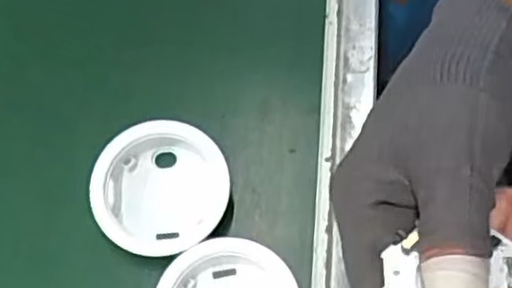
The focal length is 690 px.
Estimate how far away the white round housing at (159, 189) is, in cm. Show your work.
Opposite edges: (88, 189), (230, 189)
Actual size ≈ 7.7 cm
Size in pixels = 230 - 88 = 142 px
Distance from the camera = focal length * actual size / size in pixels = 690 * 7.7 / 142 = 37.4 cm
